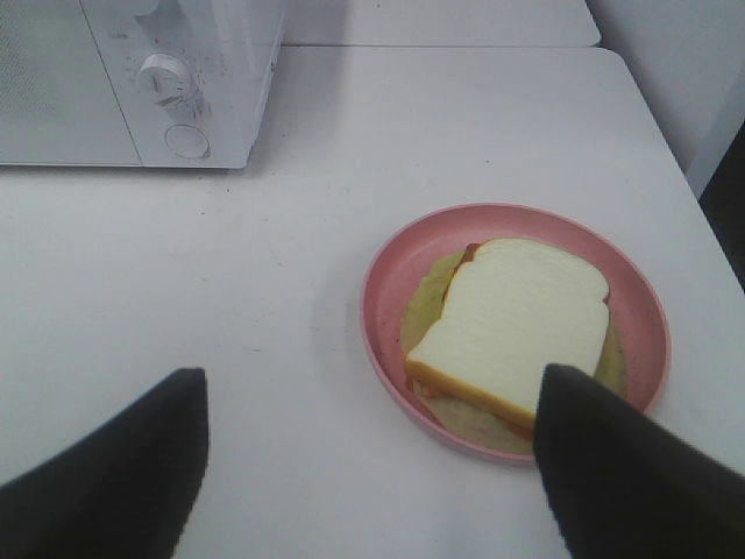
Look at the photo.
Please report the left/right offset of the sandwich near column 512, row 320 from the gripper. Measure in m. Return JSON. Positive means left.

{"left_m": -0.094}

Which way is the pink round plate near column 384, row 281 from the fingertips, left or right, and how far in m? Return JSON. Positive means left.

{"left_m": -0.015}

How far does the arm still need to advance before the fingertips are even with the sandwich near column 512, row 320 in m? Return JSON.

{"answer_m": 0.228}

